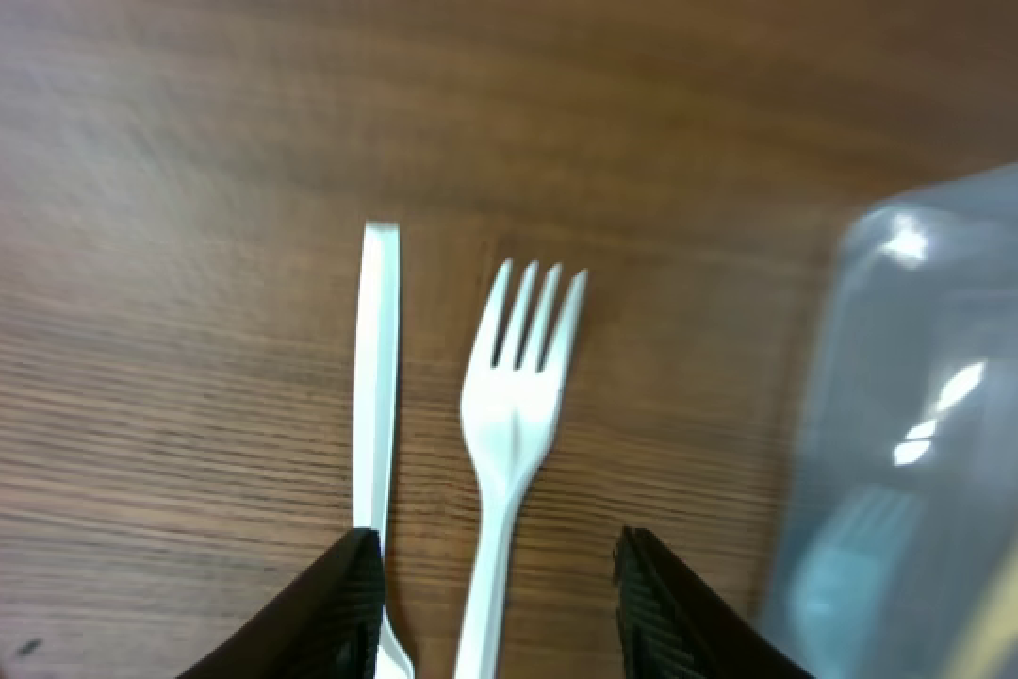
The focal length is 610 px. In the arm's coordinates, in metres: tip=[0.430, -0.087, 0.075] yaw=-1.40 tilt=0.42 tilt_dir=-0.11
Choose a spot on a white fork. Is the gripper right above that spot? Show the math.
White fork: pixel (511, 383)
Where the gripper would land: (469, 446)
Gap right in the picture ≈ 0.011 m
Gap up in the picture ≈ 0.017 m
Picture right, in the arm's axes = (cos(yaw), sin(yaw)) = (cos(-1.40), sin(-1.40)) = (0.170, -0.985)
Picture up, in the arm's axes = (-sin(yaw), cos(yaw)) = (0.985, 0.170)
Move = gap right × picture right + gap up × picture up = 0.011 × (0.170, -0.985) + 0.017 × (0.985, 0.170) = (0.019, -0.008) m
New position = tip + move = (0.430, -0.087) + (0.019, -0.008) = (0.449, -0.095) m
Length of the move = √(0.019² + (-0.008)²) = 0.021 m
Lined up (within 0.02 m)? 0.021 ≥ 0.02, so no
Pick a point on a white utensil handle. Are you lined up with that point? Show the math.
White utensil handle: pixel (498, 512)
Where the gripper would land: (469, 446)
Gap right in the picture ≈ 0.008 m
Gap up in the picture ≈ -0.020 m
Picture right, in the arm's axes = (cos(yaw), sin(yaw)) = (cos(-1.40), sin(-1.40)) = (0.170, -0.985)
Picture up, in the arm's axes = (-sin(yaw), cos(yaw)) = (0.985, 0.170)
Move = gap right × picture right + gap up × picture up = 0.008 × (0.170, -0.985) + (-0.020) × (0.985, 0.170) = (-0.018, -0.011) m
New position = tip + move = (0.430, -0.087) + (-0.018, -0.011) = (0.412, -0.098) m
Length of the move = √((-0.018)² + (-0.011)²) = 0.021 m
Lined up (within 0.02 m)? 0.021 ≥ 0.02, so no
